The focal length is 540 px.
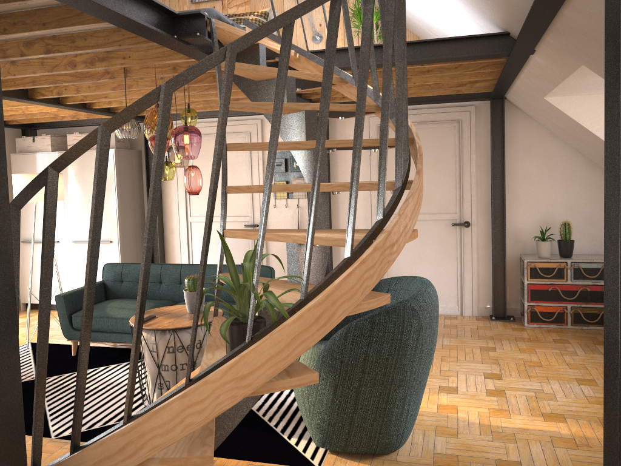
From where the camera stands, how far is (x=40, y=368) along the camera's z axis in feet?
6.51

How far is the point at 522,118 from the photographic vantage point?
5706 millimetres

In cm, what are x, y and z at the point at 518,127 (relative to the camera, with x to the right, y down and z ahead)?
(221, -88, 572)

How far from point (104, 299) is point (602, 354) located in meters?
4.69

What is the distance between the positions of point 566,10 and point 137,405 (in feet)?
12.0

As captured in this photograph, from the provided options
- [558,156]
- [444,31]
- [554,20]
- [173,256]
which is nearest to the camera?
[554,20]

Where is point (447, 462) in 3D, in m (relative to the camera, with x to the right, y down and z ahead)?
(0.76, 1.40, 2.97)

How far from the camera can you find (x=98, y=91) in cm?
464

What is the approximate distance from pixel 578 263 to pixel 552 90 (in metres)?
2.05

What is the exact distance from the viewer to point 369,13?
2174 mm

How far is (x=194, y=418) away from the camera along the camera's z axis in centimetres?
182

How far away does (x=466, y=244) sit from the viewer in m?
5.92

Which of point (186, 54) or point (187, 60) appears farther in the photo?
point (187, 60)

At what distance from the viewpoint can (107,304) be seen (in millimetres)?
5038

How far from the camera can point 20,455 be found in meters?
1.80

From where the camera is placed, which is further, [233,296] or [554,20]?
[554,20]

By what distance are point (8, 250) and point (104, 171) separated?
398mm

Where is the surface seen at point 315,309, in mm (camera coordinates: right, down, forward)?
(19, 356, 1935)

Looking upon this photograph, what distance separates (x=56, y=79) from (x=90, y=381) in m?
2.42

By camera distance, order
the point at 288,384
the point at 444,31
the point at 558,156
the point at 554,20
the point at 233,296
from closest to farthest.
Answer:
the point at 288,384
the point at 233,296
the point at 554,20
the point at 444,31
the point at 558,156

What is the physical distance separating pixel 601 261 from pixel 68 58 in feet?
16.4

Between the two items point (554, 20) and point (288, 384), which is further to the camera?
point (554, 20)

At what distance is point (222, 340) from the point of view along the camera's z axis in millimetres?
2407
